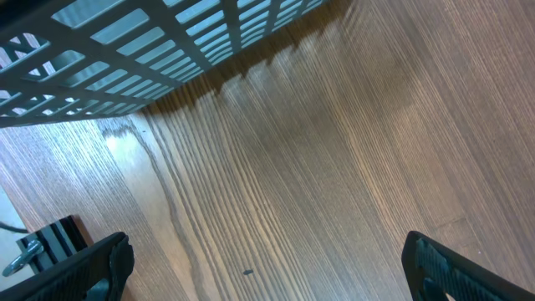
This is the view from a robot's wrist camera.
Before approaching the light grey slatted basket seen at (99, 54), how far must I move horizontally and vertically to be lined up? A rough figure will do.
Left: 9 cm, up: 6 cm
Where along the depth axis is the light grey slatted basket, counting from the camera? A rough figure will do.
14 cm
